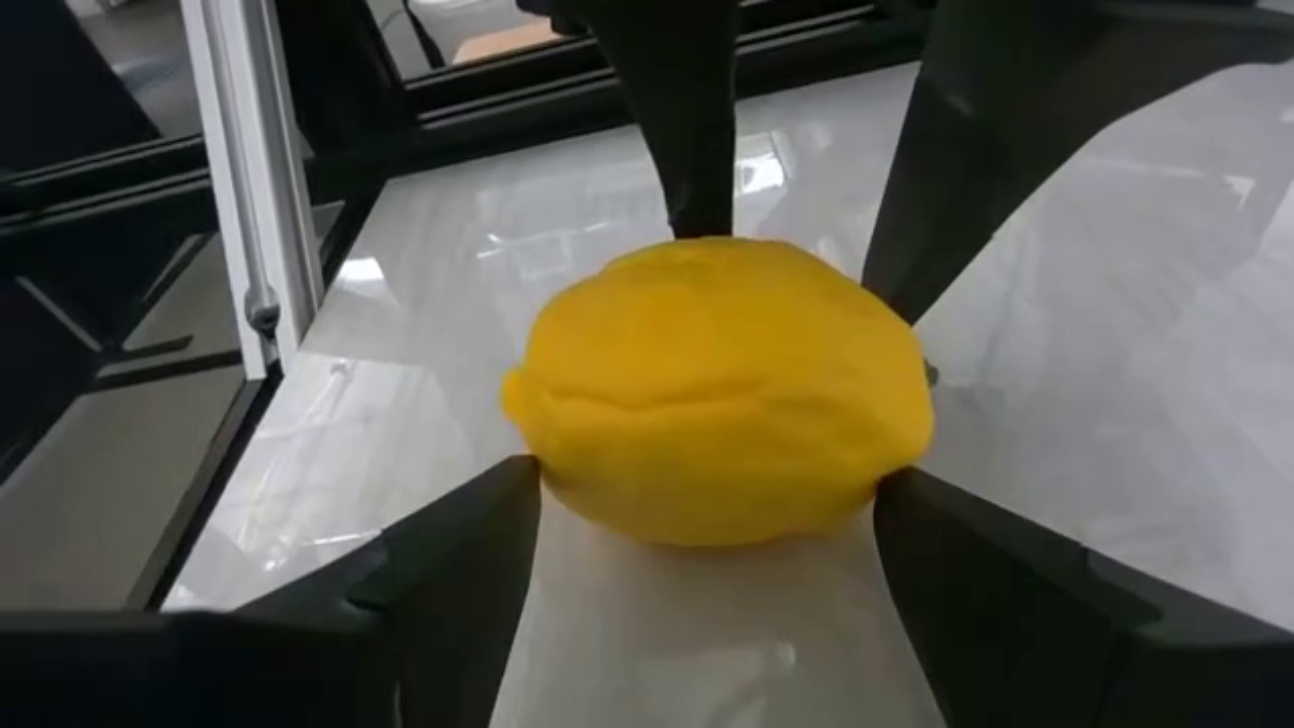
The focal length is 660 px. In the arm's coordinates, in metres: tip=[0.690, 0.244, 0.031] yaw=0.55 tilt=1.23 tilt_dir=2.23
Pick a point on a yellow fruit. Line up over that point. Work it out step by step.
Yellow fruit: pixel (716, 395)
Where the gripper would land: (712, 480)
Offset right in the picture ~ 0.006 m
Offset up in the picture ~ -0.011 m (measured parallel to the ground, though from here the point appears above the landing spot)
Picture right, in the arm's axes = (cos(yaw), sin(yaw)) = (cos(0.55), sin(0.55)) = (0.853, 0.523)
Picture up, in the arm's axes = (-sin(yaw), cos(yaw)) = (-0.523, 0.853)
Move = offset right * picture right + offset up * picture up = 0.006 * (0.853, 0.523) + (-0.011) * (-0.523, 0.853) = (0.011, -0.006) m
Target = tip + move = (0.690, 0.244) + (0.011, -0.006) = (0.701, 0.238) m
Length of the move = sqrt(0.011**2 + (-0.006)**2) = 0.013 m
Lined up before the move (within 0.02 m)? 0.013 < 0.02, so yes
